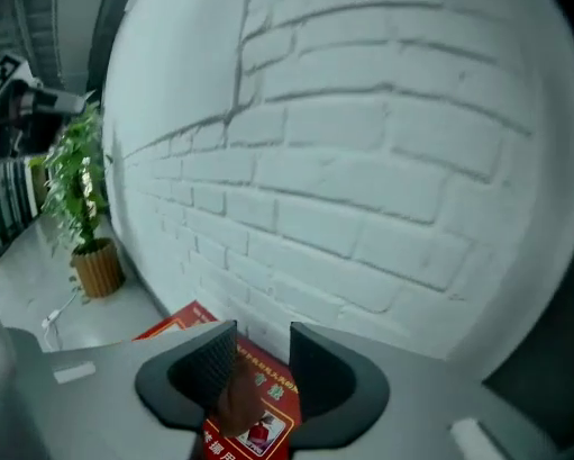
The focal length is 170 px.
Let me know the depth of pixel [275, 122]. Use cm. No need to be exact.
That's 23 cm.

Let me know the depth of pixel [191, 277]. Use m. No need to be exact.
Estimated at 0.47 m.

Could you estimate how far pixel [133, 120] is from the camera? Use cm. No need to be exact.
Estimated at 49 cm.

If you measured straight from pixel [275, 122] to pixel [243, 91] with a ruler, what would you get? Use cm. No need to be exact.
roughly 9 cm

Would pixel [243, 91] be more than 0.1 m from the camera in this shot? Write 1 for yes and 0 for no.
1

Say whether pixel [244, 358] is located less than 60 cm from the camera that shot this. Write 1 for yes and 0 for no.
1

